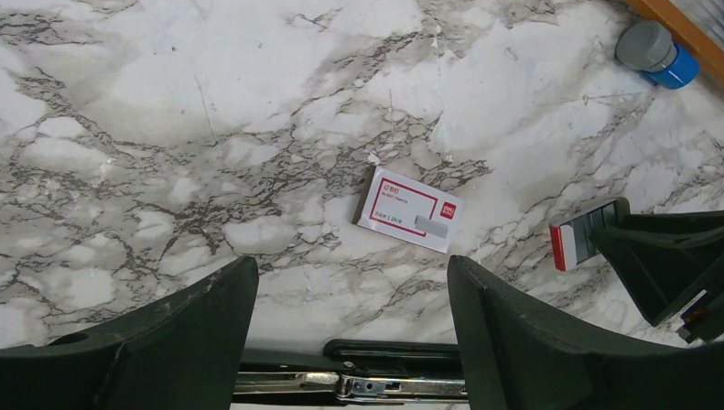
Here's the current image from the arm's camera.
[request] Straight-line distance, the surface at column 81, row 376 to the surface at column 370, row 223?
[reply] 19.4cm
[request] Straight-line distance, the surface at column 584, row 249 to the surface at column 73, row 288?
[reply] 34.1cm
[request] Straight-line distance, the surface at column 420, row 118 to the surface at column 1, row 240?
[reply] 23.4cm
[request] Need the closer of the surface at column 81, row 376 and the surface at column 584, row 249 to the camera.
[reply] the surface at column 81, row 376
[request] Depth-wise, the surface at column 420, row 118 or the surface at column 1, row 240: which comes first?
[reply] the surface at column 1, row 240
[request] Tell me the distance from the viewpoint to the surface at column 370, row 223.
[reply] 24.5cm
